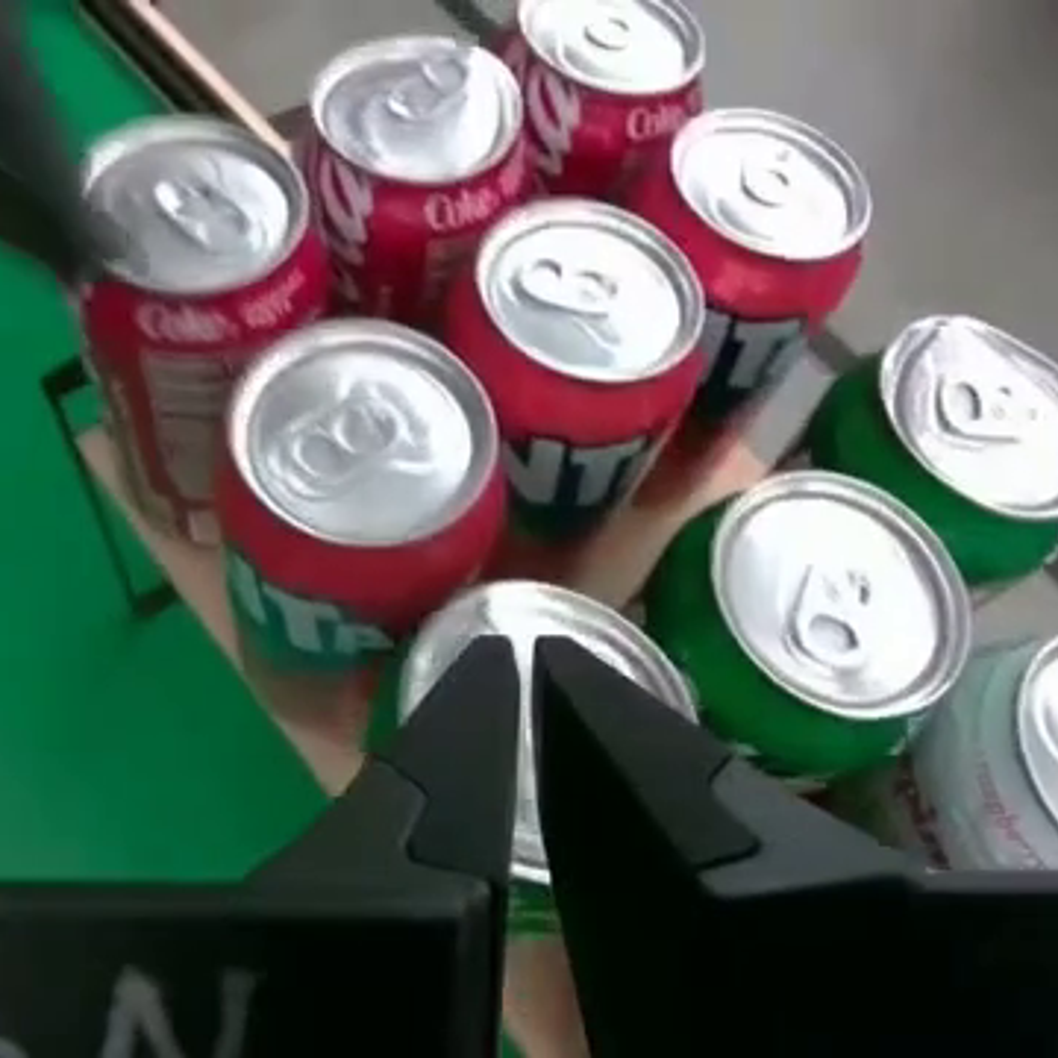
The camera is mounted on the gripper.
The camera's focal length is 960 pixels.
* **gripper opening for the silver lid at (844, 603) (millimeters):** 54
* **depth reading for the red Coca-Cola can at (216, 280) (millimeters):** 206
